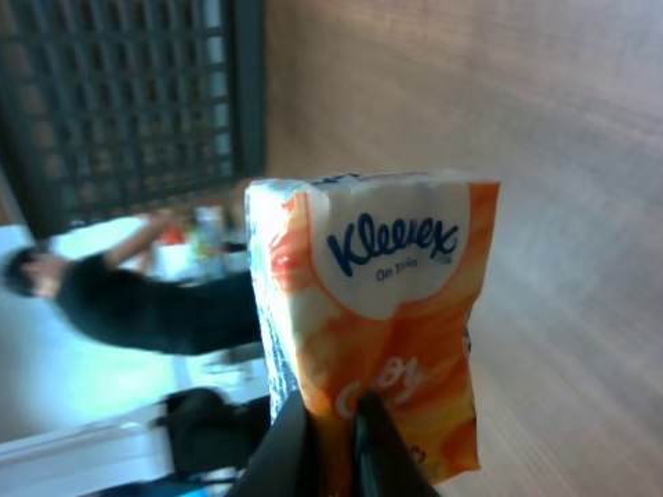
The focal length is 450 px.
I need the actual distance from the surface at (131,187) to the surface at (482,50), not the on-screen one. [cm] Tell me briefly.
Looks like 44.5 cm.
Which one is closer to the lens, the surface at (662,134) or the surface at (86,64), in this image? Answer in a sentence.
The surface at (662,134) sits closer.
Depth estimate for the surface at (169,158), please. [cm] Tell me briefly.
51.7 cm from the camera.
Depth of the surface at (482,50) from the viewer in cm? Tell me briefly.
About 18.1 cm from the camera.
